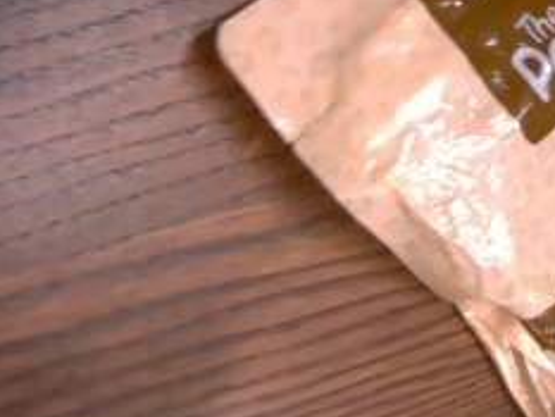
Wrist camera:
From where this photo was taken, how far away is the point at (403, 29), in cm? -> approximately 17.4 cm
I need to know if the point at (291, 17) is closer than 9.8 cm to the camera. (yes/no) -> no
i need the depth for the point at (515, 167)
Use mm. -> approximately 184 mm
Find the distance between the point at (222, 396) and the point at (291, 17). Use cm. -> approximately 8.7 cm
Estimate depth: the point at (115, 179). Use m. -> approximately 0.173 m
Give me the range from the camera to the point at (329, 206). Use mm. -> approximately 192 mm
